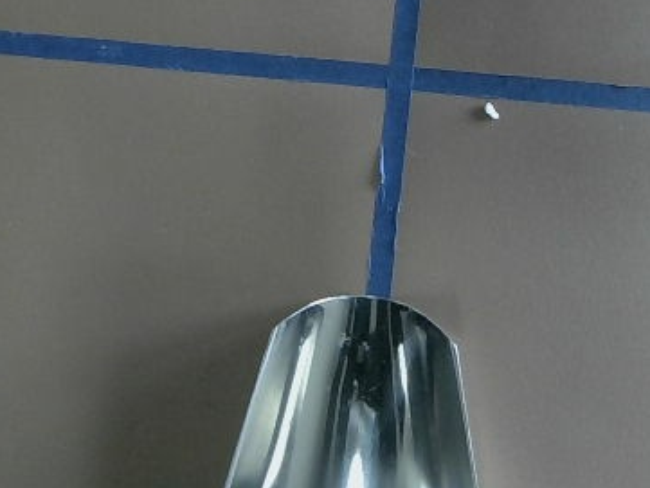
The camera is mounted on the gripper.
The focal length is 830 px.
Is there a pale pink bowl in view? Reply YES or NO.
NO
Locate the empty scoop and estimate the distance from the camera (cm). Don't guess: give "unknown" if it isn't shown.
(350,463), 31.2 cm
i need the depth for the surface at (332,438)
31.5 cm
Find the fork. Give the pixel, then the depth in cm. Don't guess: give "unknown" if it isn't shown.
unknown
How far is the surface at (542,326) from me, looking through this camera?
32.7 cm
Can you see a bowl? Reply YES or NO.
NO
